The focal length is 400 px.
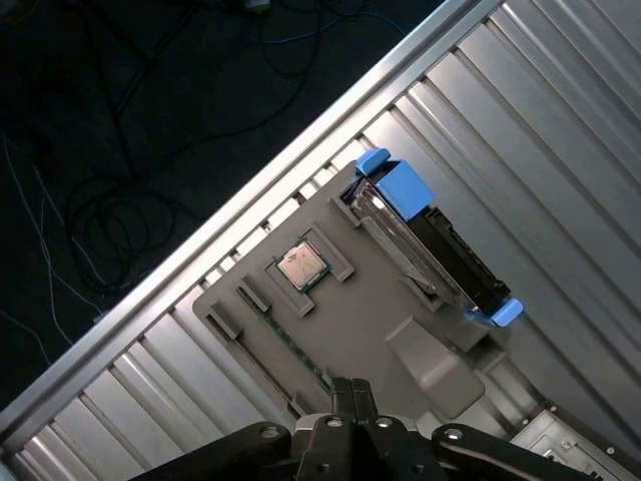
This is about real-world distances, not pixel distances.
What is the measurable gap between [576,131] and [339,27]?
38.37 inches

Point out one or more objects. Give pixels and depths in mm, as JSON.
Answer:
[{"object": "holder plate", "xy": [370, 301], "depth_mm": 358}, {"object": "ribbed tabletop", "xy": [541, 129], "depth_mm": 362}]

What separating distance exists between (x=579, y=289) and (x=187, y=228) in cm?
103.1

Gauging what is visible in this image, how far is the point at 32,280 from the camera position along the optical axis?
1199mm

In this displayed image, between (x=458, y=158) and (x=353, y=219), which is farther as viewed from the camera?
(x=458, y=158)

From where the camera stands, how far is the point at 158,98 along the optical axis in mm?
1156

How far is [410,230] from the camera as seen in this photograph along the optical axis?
213 mm

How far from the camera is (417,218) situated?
0.694ft

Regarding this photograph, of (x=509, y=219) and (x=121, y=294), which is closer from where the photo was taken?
(x=509, y=219)

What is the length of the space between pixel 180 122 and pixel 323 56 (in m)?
0.46

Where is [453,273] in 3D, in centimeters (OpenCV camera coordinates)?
(7.1, 1.5, 21.2)

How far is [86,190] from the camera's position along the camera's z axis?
3.857 feet

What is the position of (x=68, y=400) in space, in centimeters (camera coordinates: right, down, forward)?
(-23.7, 14.6, 36.9)

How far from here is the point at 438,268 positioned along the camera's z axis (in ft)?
0.71

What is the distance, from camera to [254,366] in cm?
35.4

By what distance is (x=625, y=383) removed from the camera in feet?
1.20

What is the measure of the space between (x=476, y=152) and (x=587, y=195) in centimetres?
11.1

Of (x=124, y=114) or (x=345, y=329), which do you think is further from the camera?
(x=124, y=114)
